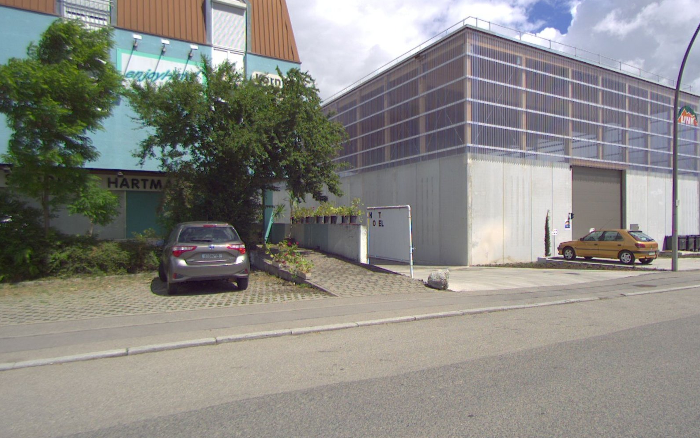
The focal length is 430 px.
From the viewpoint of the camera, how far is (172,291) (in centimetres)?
919

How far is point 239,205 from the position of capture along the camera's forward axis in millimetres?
13834

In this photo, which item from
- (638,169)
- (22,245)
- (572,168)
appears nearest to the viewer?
(22,245)

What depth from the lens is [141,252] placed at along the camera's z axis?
13402 millimetres

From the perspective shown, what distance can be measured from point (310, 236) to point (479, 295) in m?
8.74

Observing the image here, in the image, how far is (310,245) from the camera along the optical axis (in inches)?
633

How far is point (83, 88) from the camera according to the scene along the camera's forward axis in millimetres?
11659

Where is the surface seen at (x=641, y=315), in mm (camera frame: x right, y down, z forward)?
(4919, 1571, 7057)

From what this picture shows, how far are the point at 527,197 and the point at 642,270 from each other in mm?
12392

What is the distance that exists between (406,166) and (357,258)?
16.0 metres

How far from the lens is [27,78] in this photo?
34.6ft

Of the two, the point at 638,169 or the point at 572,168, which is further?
the point at 638,169

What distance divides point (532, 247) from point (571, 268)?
35.8 feet

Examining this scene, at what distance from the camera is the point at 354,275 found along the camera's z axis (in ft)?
35.1

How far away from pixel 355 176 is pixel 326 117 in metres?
20.1

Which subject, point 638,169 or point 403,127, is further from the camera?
point 403,127

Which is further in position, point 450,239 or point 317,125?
point 450,239

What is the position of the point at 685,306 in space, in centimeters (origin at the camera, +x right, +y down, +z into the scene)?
(639, 159, 791)

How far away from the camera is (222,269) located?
30.6ft

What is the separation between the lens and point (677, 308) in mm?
7759

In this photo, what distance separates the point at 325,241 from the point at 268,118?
4654mm

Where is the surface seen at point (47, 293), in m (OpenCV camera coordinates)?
(-5.95, 1.41, 8.95)

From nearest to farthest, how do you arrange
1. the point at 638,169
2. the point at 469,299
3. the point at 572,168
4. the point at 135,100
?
the point at 469,299 → the point at 135,100 → the point at 572,168 → the point at 638,169
